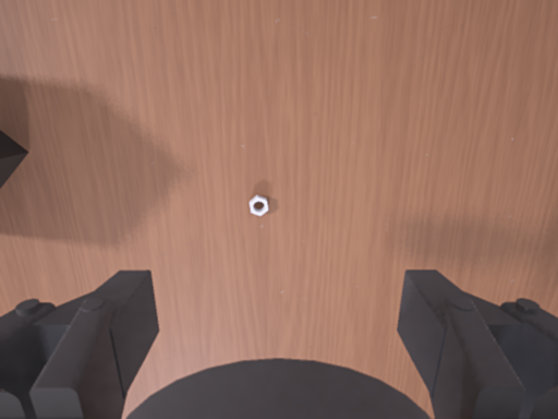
camera-to-nut seen at (258, 211) distance ... 19.1 cm
camera depth of pixel (231, 270) ... 20.5 cm
pixel (181, 157) depth value ... 18.1 cm
shallower of pixel (15, 289) and pixel (156, 6) ... Pixel (156, 6)
pixel (67, 177) depth estimate ... 18.1 cm
pixel (46, 121) depth value ... 17.1 cm
pixel (354, 171) depth estimate ... 19.0 cm
the nut seen at (258, 211) ↔ pixel (156, 6) distance ... 11.4 cm
